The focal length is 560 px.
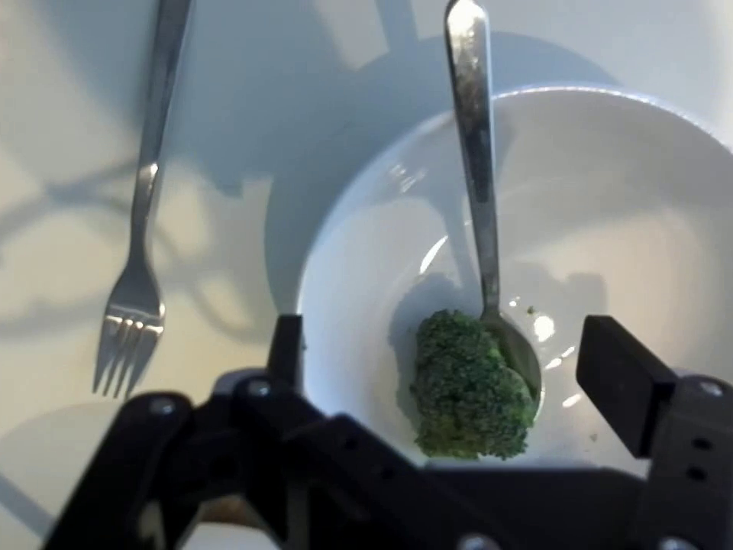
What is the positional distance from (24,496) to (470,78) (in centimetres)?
30.5

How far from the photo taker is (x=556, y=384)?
27.1 centimetres

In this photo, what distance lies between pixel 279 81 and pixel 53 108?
102 mm

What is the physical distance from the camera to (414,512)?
0.08 m

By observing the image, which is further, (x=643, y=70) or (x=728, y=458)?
(x=643, y=70)

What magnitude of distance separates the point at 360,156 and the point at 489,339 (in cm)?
9.7

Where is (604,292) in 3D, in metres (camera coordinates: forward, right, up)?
(0.261, 0.108, -0.008)

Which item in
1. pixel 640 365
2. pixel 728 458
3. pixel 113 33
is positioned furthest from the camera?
pixel 113 33

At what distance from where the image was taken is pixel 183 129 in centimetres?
24.5

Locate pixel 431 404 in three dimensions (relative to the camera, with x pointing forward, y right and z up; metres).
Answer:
(0.229, 0.026, -0.053)

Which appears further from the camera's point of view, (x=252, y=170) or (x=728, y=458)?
(x=252, y=170)

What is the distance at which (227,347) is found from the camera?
270mm

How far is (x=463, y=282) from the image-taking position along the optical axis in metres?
0.26

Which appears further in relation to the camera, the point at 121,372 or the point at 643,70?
the point at 121,372

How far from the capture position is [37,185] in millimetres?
251

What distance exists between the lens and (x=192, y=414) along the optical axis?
4.30 inches

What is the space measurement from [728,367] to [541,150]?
12.1 cm

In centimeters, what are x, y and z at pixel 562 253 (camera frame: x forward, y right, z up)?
(25.7, 8.8, 0.9)

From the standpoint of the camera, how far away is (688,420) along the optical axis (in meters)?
0.10

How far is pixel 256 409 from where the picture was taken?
10.9cm

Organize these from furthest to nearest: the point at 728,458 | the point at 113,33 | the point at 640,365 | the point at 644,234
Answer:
the point at 644,234 > the point at 113,33 > the point at 640,365 > the point at 728,458

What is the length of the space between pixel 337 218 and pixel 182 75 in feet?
0.30

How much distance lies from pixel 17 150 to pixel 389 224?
0.17 meters
